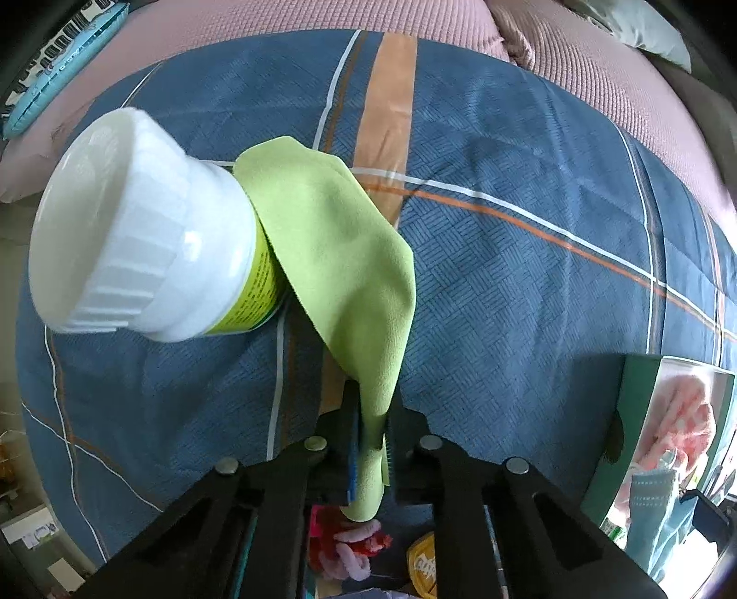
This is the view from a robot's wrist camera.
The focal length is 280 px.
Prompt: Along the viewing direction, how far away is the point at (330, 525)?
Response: 11 cm.

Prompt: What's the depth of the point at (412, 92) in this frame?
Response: 12 cm.

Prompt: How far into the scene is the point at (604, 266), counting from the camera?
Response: 12 cm.

